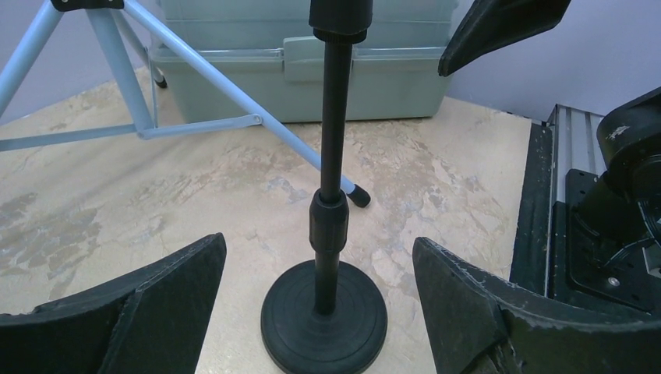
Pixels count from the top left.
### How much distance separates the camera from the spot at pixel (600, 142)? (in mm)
~335mm

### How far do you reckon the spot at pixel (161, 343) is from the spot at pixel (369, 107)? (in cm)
~46.1cm

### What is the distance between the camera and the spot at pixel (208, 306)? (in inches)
~5.1in

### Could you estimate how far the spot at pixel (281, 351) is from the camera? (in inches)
~10.4in

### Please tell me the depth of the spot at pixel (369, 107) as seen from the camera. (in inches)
~20.2in

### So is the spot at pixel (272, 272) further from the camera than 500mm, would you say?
no

